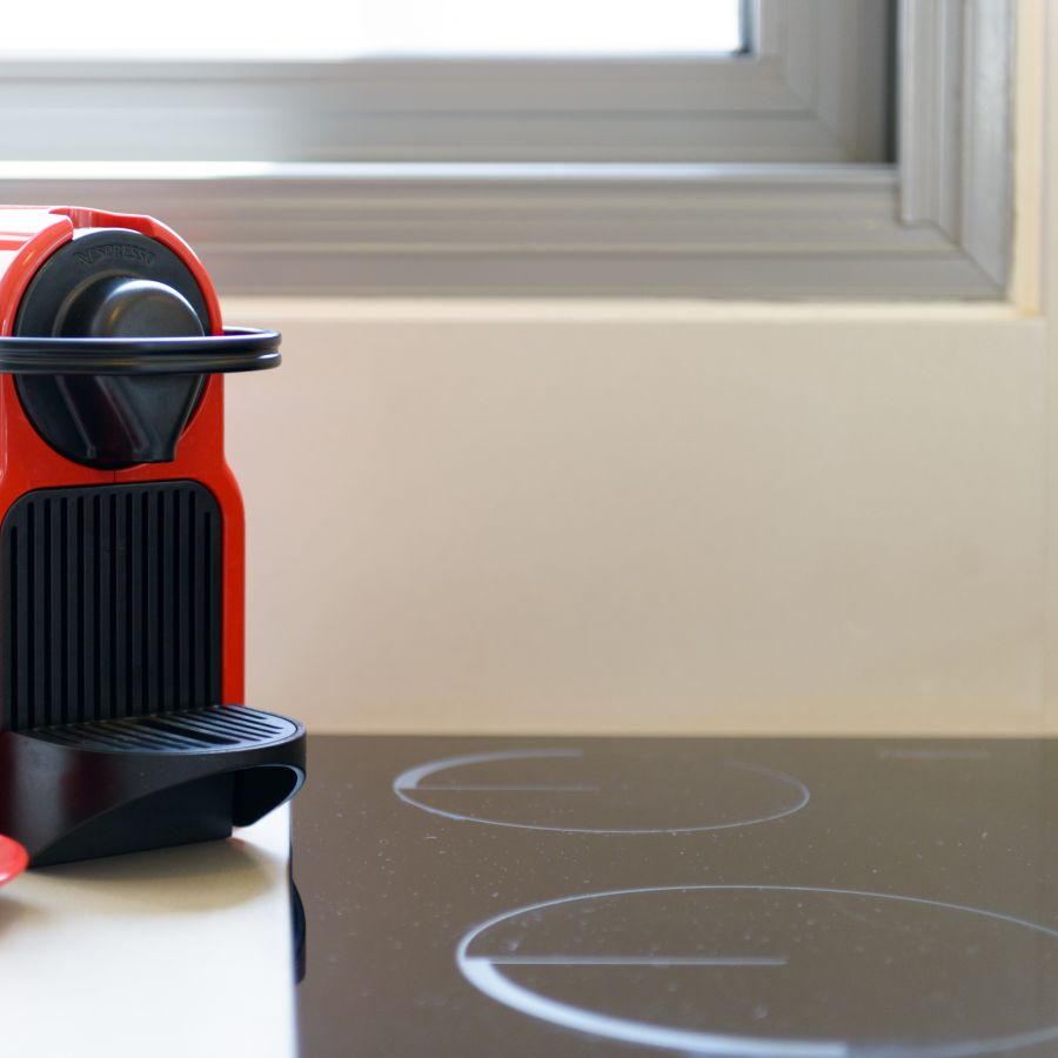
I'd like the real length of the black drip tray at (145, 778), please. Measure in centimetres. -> 11 centimeters
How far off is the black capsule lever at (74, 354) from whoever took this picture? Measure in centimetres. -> 94 centimeters
